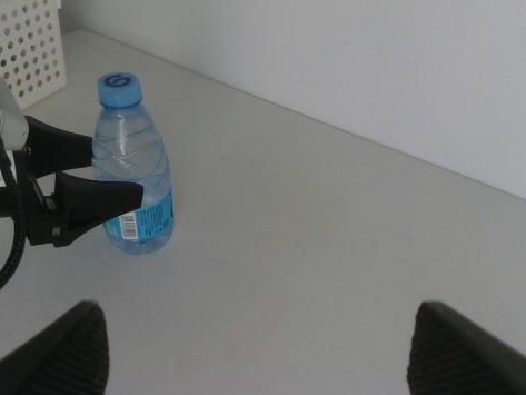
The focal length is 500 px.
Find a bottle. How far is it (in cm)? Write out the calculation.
Position in the image: (130, 159)
Endpoints: (94, 169), (167, 156)
Apparent span = √((167 - 94)² + (169 - 156)²) = 74 px
Actual span ≈ 6.1 cm
Depth = focal length · actual span / apparent span = 500 · 6.1 / 74 = 41.2 cm
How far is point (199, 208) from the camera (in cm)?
52.7
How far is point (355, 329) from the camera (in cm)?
41.7
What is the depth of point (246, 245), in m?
0.488
